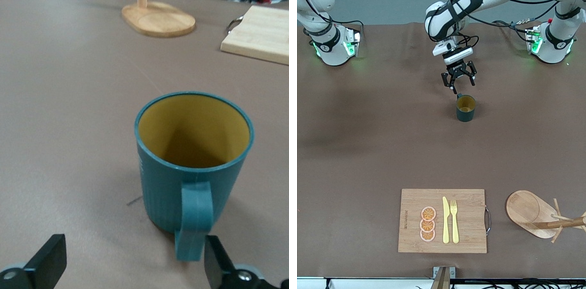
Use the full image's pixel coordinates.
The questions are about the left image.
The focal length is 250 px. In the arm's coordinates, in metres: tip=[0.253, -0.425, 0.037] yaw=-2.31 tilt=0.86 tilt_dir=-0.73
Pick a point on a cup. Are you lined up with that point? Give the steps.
Cup: at (192, 159)
Spot straight below the gripper: (139, 275)
Offset right in the picture ≈ 0.053 m
Offset up in the picture ≈ 0.099 m
Picture right, in the arm's axes = (cos(yaw), sin(yaw)) = (cos(-2.31), sin(-2.31)) = (-0.674, -0.739)
Picture up, in the arm's axes = (-sin(yaw), cos(yaw)) = (0.739, -0.674)
Move = offset right × picture right + offset up × picture up = 0.053 × (-0.674, -0.739) + 0.099 × (0.739, -0.674) = (0.037, -0.106) m
Goal = tip + move = (0.253, -0.425) + (0.037, -0.106) = (0.290, -0.531) m
Length of the move = √(0.037² + (-0.106)²) = 0.112 m
Lined up (within 0.02 m)? 0.112 ≥ 0.02, so no
